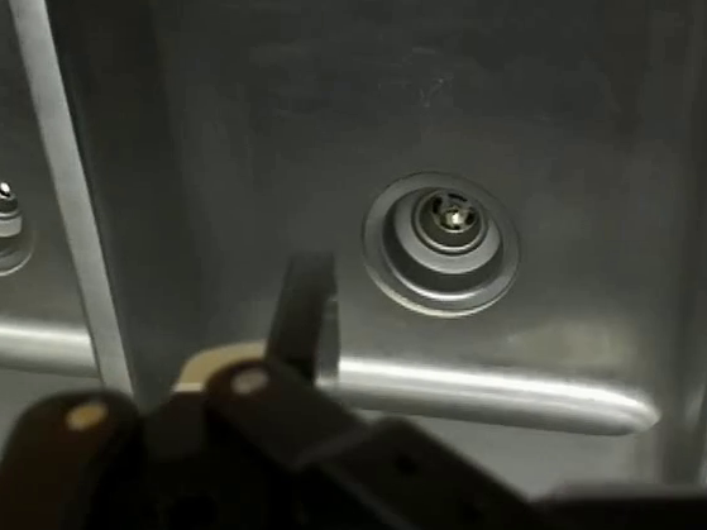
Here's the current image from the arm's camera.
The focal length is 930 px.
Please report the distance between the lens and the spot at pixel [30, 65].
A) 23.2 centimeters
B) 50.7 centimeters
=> B
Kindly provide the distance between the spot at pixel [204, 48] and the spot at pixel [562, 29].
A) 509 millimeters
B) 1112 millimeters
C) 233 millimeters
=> C
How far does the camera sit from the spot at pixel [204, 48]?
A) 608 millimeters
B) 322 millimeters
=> A
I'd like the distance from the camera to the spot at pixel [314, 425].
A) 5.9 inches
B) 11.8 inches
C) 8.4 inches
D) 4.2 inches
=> D
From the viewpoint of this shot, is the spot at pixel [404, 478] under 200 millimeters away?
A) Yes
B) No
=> A
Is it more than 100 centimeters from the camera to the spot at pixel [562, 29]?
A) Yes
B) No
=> B
